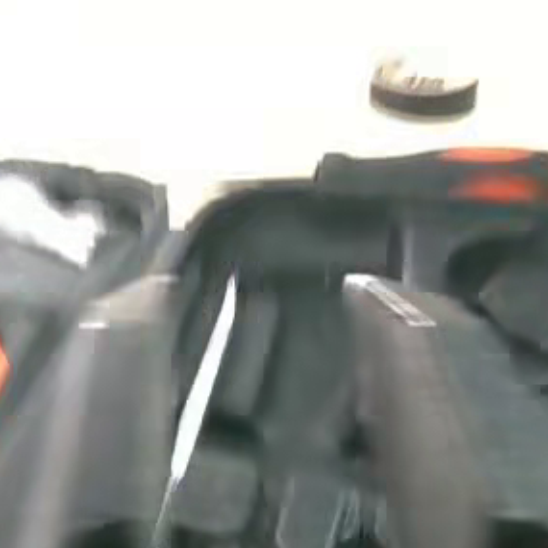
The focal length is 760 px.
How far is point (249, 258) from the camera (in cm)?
23.8
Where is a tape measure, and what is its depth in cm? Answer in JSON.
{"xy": [400, 89], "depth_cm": 35.2}
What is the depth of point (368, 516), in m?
0.16
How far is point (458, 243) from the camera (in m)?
0.23
